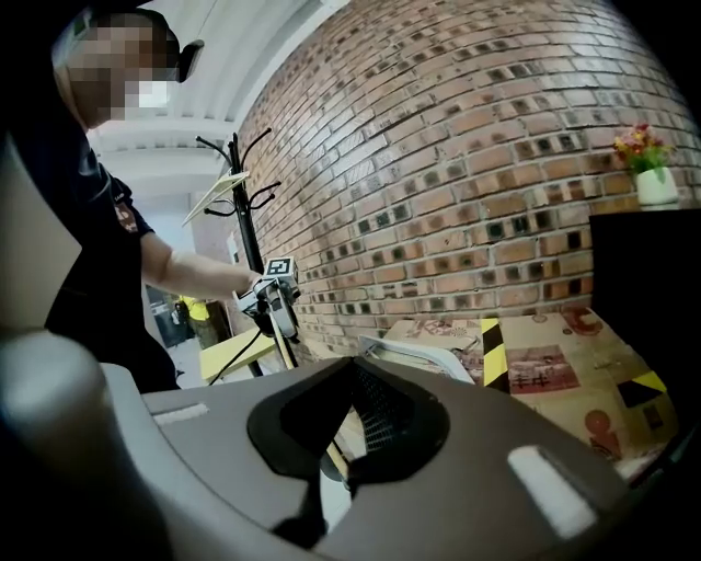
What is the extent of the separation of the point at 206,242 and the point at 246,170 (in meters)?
2.480

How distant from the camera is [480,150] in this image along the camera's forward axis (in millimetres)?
300

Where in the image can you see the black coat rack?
(234, 185)

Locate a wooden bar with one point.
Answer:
[336,458]

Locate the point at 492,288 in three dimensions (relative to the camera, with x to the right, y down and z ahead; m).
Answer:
(0.374, 0.026, 0.378)

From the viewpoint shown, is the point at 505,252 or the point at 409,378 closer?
the point at 409,378

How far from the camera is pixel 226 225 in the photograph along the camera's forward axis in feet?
4.877

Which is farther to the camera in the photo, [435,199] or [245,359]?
[245,359]

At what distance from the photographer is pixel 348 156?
51.8 centimetres

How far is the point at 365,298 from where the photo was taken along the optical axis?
0.646 m

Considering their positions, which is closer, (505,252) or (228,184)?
(505,252)

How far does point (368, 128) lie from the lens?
0.447m

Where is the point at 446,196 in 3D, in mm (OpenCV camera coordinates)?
(247, -224, 391)

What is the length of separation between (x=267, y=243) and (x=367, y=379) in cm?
111.6

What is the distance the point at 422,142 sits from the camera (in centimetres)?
37.6

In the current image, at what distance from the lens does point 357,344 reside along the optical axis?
744mm

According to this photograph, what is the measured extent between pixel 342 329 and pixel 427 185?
2.229ft

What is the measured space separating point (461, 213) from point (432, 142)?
216mm

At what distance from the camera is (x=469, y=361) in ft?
0.947
